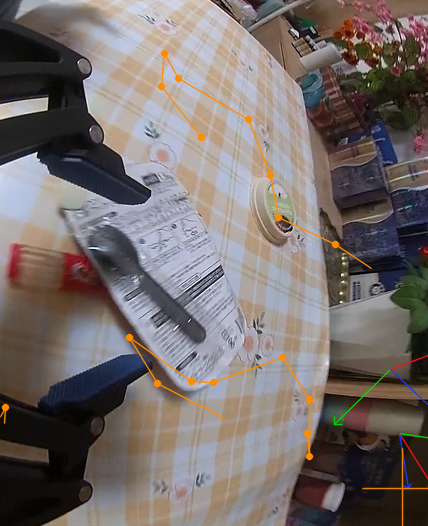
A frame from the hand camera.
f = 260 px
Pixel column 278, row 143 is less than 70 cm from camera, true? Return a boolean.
true
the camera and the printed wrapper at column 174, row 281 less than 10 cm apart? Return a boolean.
false
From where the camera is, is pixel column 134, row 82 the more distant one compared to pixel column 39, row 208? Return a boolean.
true
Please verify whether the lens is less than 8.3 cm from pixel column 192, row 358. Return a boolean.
false
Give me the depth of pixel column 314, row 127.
The range from the camera to pixel column 314, row 127 is 69.2 cm.
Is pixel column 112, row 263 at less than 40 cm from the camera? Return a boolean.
true
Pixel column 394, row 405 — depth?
Pixel column 394, row 405 sits 29.3 cm from the camera.
